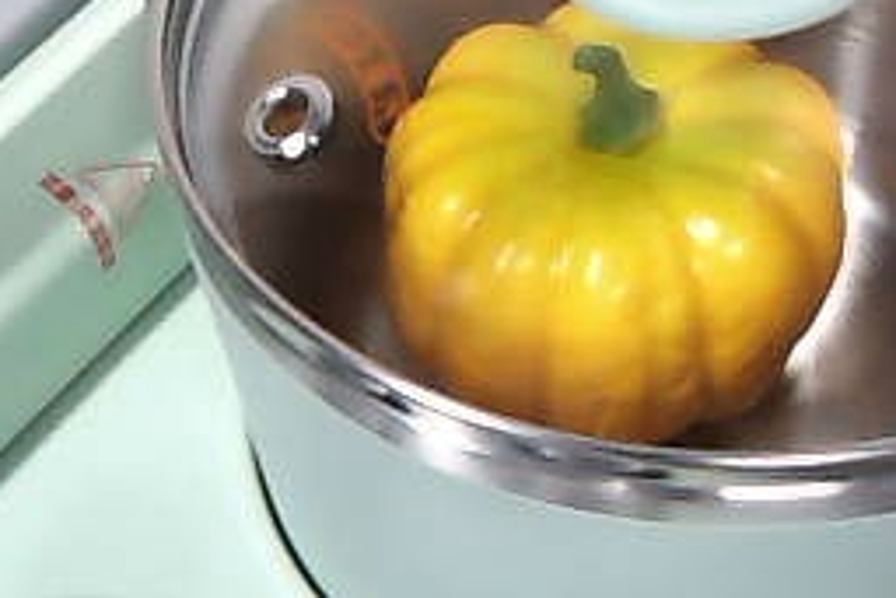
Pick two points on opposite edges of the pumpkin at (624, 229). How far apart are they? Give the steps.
Actual size ≈ 7.5 cm
Edges: (388, 176), (832, 276)
Size in pixels = √((832 − 388)² + (276 − 176)²) = 455 px
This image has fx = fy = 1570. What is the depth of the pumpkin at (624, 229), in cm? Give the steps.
Depth = focal length × actual size ÷ size in pixels = 1570 × 7.5 ÷ 455 = 25.9 cm
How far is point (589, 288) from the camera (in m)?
0.253
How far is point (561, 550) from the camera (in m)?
0.205
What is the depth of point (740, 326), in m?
0.255
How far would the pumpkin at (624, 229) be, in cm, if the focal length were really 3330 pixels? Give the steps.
Depth = focal length × actual size ÷ size in pixels = 3330 × 7.5 ÷ 455 = 54.9 cm
